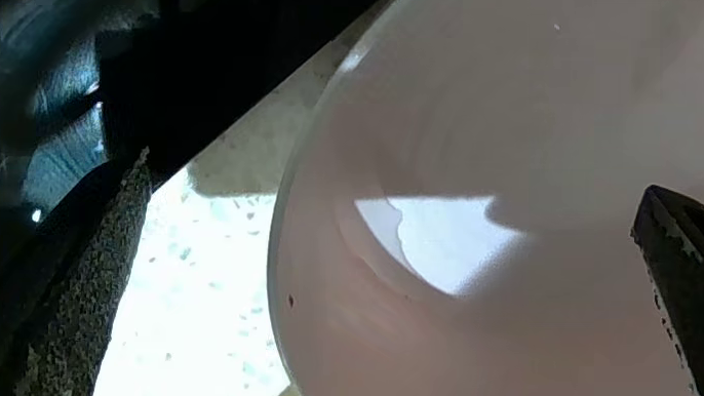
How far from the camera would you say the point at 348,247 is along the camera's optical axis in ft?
0.479

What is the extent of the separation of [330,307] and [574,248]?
6.3cm

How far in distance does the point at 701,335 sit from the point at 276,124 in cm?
8.7

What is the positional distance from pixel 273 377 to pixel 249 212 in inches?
1.95

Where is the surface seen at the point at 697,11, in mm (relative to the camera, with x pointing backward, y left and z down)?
(-135, -68, -37)

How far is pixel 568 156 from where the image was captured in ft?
0.489

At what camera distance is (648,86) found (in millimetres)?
144

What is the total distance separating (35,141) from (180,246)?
0.126ft

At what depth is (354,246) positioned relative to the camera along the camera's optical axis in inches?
5.79

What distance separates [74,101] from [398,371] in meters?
0.087

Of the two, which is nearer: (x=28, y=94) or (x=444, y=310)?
(x=28, y=94)

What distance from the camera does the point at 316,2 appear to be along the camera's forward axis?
0.419 feet

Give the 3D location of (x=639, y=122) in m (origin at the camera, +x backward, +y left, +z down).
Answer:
(-0.148, -0.063, -0.016)

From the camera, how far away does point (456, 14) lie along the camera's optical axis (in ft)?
0.421

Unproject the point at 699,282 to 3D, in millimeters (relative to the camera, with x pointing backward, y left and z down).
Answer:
(-91, -47, 12)

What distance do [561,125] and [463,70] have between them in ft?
0.087

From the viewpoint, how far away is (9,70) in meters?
0.125

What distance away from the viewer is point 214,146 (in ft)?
0.462

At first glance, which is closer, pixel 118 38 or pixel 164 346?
pixel 118 38

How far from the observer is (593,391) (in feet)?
0.502
